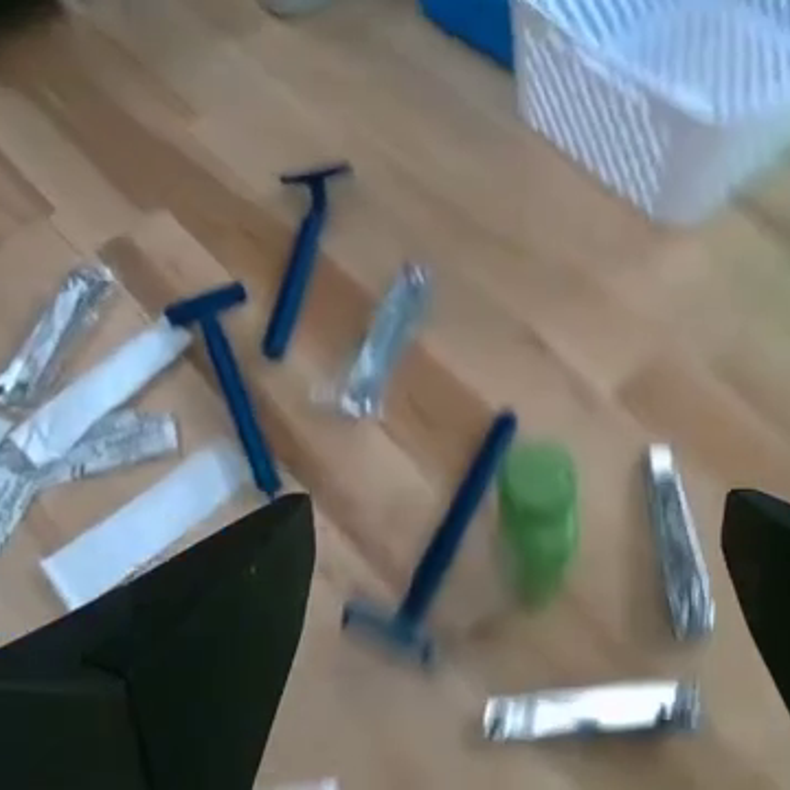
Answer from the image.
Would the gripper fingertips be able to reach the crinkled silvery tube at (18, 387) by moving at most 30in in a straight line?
Yes
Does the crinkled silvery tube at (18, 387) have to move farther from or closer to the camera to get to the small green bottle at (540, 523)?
Closer
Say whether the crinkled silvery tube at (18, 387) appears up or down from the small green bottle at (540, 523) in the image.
Up
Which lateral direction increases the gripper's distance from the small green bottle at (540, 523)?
Left
